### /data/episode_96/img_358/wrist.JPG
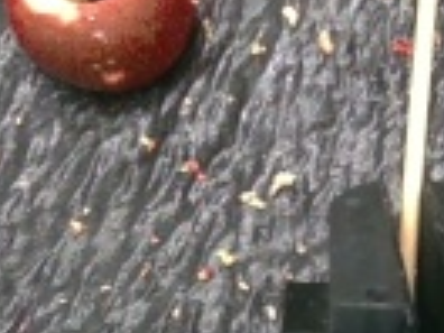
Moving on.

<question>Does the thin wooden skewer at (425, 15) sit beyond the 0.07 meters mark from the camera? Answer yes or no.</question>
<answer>yes</answer>
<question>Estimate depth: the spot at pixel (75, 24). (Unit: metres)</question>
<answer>approximately 0.115 meters</answer>
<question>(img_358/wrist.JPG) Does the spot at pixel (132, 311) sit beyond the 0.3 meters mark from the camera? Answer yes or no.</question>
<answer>no</answer>
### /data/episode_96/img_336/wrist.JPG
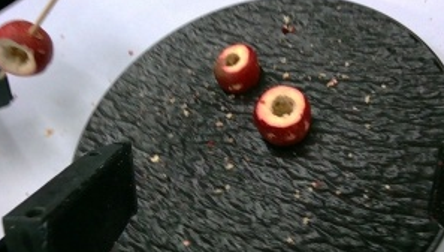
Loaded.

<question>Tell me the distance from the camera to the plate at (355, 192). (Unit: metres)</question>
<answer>approximately 0.141 meters</answer>
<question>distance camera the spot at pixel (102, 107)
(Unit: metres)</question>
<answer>approximately 0.223 meters</answer>
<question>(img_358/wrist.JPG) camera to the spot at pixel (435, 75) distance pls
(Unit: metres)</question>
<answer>approximately 0.120 meters</answer>
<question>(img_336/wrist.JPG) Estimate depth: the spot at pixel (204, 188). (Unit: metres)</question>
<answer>approximately 0.175 meters</answer>
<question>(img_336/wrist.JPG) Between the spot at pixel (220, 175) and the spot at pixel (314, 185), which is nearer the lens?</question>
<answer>the spot at pixel (314, 185)</answer>
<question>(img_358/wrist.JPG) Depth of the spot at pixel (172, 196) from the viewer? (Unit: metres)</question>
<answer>approximately 0.122 meters</answer>
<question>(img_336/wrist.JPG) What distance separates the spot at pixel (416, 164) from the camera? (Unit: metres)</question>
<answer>approximately 0.133 meters</answer>
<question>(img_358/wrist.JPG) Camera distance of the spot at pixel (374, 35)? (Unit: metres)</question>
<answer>approximately 0.125 meters</answer>
